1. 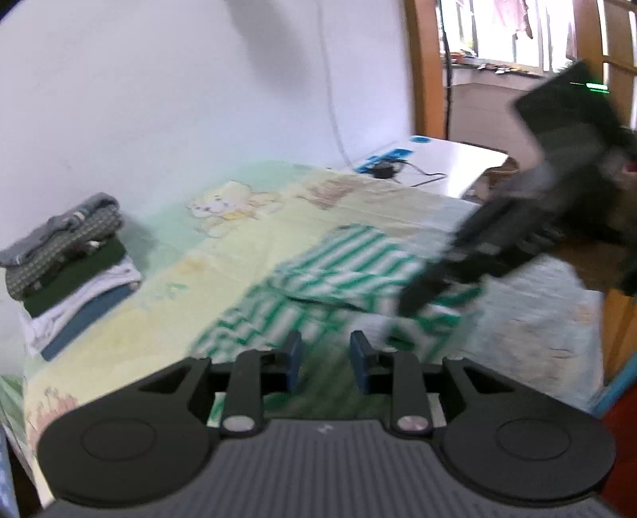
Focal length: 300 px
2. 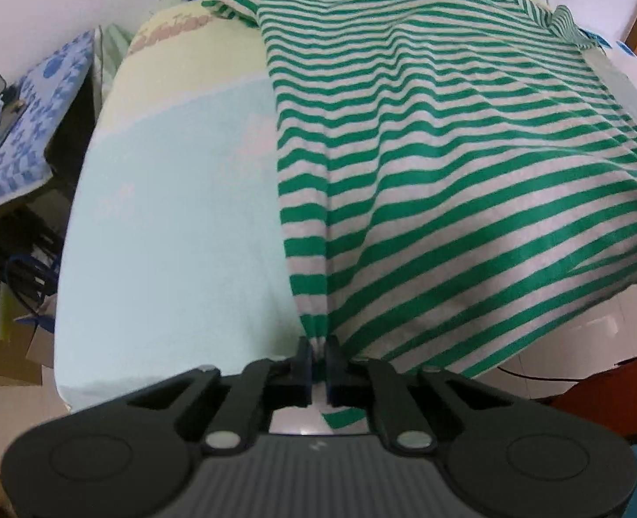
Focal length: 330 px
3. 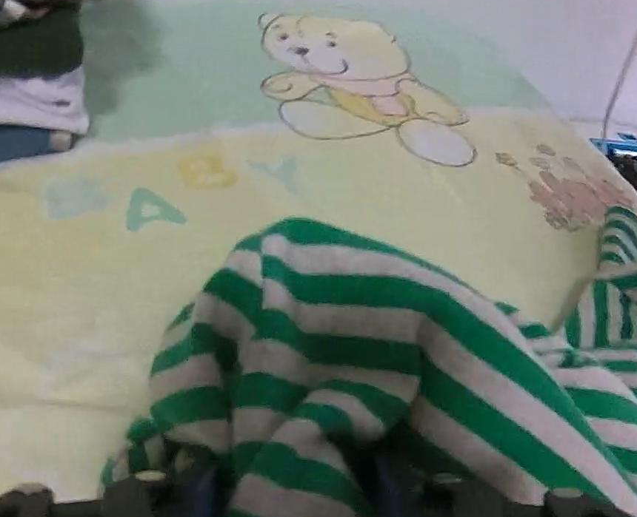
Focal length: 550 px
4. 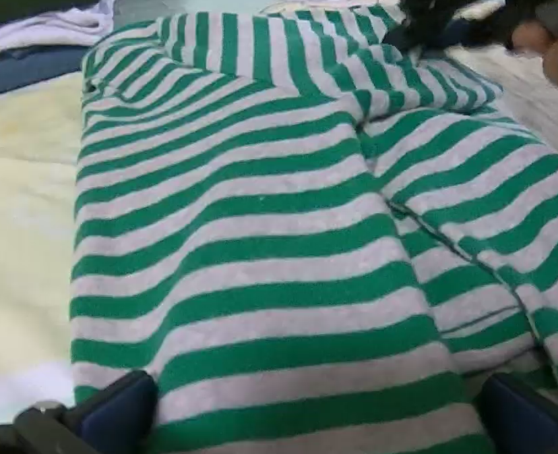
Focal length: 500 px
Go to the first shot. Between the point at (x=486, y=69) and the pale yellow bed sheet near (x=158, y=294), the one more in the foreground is the pale yellow bed sheet near (x=158, y=294).
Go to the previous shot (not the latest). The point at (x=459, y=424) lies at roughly 14.2 cm from the camera.
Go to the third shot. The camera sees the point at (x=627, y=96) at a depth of 87.3 cm.
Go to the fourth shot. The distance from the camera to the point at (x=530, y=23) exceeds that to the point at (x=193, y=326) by 4.7 cm.
